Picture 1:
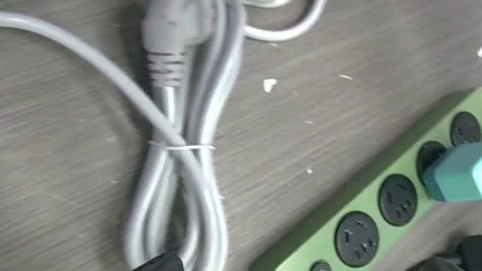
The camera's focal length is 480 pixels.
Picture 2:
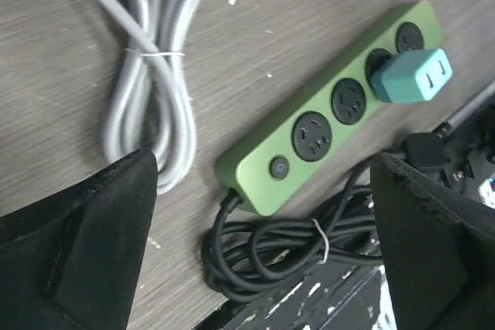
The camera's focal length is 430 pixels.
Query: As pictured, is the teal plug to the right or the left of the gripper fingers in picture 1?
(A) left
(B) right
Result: (B) right
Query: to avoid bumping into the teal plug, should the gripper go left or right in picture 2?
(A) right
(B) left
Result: (B) left
